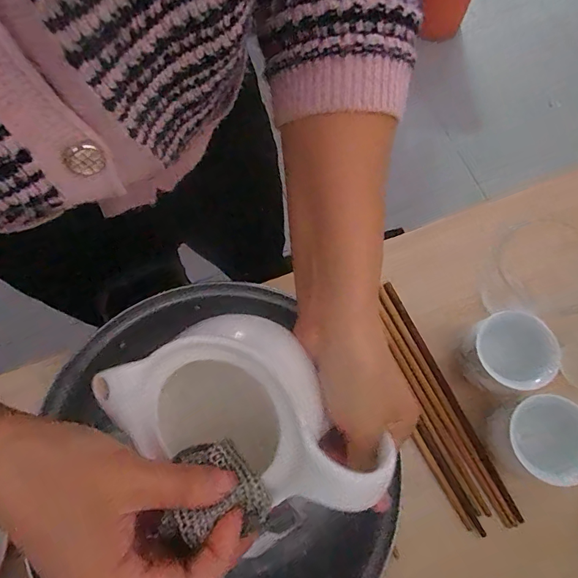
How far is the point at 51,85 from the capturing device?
0.169 metres

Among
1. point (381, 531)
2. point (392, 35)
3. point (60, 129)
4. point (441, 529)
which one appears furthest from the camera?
point (441, 529)

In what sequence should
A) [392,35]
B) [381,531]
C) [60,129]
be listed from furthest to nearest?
[381,531]
[392,35]
[60,129]

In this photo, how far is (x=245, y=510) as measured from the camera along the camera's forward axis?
197mm

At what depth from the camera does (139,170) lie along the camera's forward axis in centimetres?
22.1

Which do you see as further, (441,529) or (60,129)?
(441,529)

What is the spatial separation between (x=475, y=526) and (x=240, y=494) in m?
0.254

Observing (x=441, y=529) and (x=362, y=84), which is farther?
(x=441, y=529)

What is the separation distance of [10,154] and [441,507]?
661 millimetres

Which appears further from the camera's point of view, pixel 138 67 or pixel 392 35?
pixel 392 35

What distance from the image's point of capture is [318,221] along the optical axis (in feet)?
0.711

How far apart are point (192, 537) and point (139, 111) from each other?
0.666 ft

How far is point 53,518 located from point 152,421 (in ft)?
0.199

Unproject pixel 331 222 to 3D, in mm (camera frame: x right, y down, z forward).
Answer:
(23, -35, 214)

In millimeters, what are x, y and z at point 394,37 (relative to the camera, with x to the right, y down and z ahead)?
(53, -126, 202)

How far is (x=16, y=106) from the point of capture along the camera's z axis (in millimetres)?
168

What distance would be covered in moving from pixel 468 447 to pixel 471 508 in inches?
1.95

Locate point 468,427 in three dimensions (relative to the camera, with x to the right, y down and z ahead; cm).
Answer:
(16.4, 12.6, 36.8)

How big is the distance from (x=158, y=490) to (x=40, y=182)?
0.148 m

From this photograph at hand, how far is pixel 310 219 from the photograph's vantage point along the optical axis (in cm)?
21.9

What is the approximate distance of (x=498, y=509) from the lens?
0.346 metres

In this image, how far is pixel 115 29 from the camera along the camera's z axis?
0.150m

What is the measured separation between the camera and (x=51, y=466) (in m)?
0.171
